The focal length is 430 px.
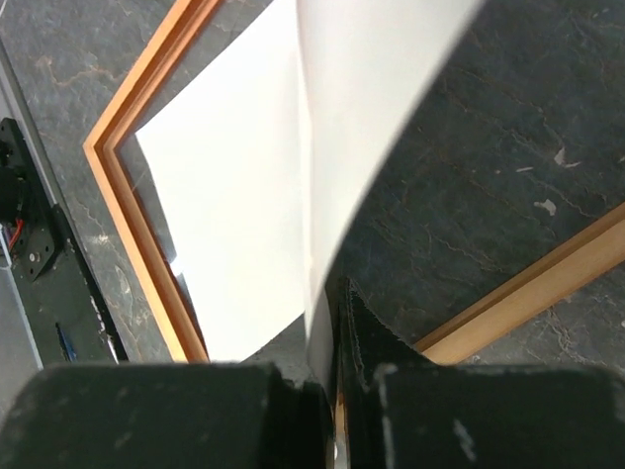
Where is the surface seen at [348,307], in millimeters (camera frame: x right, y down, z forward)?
(10, 19, 110)

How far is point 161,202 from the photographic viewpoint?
37.0 centimetres

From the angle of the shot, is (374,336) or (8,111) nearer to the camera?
(374,336)

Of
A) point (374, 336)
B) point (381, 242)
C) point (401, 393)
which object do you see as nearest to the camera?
point (401, 393)

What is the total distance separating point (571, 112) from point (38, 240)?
509mm

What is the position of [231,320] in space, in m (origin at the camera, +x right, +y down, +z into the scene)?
(-0.059, 0.064, 0.322)

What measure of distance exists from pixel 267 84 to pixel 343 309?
0.218 m

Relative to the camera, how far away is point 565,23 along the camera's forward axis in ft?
0.666

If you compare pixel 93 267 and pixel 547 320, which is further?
pixel 93 267

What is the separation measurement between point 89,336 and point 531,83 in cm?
43.6

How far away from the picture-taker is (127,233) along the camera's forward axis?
37.3 centimetres

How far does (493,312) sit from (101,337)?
36.9cm

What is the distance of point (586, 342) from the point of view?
195mm

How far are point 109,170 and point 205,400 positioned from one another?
0.413 m

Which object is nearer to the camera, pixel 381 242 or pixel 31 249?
pixel 381 242

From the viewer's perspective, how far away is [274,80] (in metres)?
0.280

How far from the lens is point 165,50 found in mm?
358

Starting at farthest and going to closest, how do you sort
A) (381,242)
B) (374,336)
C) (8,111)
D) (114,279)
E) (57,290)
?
(8,111) → (57,290) → (114,279) → (381,242) → (374,336)

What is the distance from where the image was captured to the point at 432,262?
0.783 ft

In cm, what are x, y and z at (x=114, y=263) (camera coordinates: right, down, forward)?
(-18.6, 2.8, 41.5)

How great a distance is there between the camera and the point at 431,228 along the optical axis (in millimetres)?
240

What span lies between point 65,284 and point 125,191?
141mm

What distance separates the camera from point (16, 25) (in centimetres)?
54.3
